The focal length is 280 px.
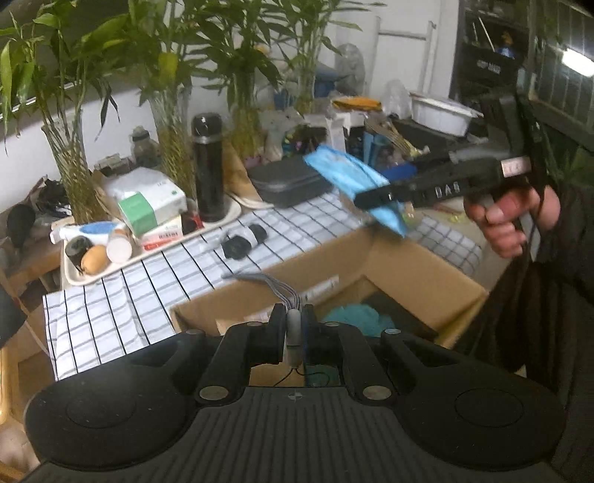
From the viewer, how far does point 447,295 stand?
275mm

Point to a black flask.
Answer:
[209, 167]

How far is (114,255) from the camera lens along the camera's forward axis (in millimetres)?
446

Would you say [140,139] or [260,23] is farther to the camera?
[140,139]

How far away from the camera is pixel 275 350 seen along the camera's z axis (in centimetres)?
9.4

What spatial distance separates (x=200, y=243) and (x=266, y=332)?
0.485 metres

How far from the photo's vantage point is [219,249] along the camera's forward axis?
1.753 feet

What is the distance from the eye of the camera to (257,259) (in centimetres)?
52.0

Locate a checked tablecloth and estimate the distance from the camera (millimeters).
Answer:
(123,308), 395 millimeters

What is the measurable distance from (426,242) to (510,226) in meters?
0.392

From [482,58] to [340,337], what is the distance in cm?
140.5

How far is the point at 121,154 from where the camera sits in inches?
36.02

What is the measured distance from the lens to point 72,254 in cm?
42.3

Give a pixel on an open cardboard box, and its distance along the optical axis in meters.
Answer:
[408,268], 0.312 meters

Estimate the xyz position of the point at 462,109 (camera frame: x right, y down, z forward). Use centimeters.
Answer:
(52.2, -43.0, 66.2)

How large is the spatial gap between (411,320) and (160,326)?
364 mm

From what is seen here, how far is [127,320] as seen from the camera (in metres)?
0.378

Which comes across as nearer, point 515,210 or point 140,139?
point 515,210

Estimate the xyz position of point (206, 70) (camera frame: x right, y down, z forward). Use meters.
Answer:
(-0.197, -0.394, 0.498)

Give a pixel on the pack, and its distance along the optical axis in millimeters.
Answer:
[353, 186], 256 millimeters

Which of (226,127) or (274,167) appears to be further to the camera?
(274,167)

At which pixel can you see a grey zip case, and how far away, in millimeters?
(290, 182), 618 millimeters
